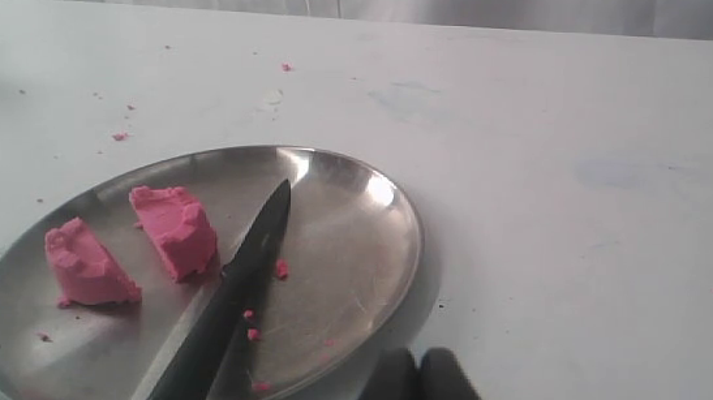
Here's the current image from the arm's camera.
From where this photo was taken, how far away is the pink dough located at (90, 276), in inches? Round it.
Depth: 15 inches.
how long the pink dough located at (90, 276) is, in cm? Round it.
Around 6 centimetres, longest side.
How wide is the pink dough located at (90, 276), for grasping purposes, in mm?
Probably around 37 millimetres.
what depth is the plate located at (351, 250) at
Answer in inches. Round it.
It's roughly 16 inches from the lens.
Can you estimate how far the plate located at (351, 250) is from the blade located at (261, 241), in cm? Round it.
About 6 centimetres apart.
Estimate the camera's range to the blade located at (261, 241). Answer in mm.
The blade located at (261, 241) sits about 415 millimetres away.
